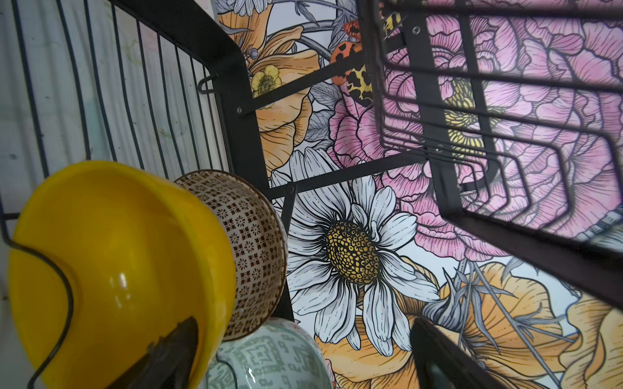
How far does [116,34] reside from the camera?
17.6 centimetres

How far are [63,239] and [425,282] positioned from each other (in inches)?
14.95

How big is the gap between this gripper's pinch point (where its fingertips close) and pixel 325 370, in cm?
12.3

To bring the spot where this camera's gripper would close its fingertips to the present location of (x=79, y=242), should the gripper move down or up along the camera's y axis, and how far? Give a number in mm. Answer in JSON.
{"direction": "up", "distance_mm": 33}

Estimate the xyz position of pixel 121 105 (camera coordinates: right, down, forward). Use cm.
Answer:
(-14.9, -7.7, 17.7)

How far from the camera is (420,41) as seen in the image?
0.180 m

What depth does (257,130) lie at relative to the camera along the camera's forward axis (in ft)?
0.808

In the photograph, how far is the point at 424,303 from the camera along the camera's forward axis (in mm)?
328

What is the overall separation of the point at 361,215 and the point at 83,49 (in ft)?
1.079

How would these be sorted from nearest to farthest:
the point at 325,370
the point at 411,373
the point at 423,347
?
the point at 423,347, the point at 325,370, the point at 411,373

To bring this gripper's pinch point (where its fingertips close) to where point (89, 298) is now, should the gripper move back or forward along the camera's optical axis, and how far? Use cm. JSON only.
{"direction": "forward", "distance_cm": 2.6}

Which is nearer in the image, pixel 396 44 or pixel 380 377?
pixel 396 44

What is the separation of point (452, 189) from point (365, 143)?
6.43 inches

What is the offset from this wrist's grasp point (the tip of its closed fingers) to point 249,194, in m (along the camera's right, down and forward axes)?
(-0.036, -0.058, 0.051)

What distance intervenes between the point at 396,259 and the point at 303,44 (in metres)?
0.338

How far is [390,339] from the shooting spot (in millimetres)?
353

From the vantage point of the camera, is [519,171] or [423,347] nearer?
[423,347]

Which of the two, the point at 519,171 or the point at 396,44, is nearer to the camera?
the point at 396,44

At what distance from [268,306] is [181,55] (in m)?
0.252

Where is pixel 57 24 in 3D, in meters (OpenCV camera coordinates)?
(-0.165, -0.115, 0.146)

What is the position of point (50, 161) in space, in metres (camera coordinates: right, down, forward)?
(-0.158, -0.027, 0.135)

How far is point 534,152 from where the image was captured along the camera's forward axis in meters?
0.264

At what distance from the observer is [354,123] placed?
32.2 cm

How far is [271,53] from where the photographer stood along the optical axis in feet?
1.145

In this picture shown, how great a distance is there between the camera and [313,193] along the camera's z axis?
0.358 metres

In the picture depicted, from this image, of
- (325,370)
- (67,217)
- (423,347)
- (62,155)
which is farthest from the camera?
(325,370)

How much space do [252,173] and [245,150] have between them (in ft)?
0.089
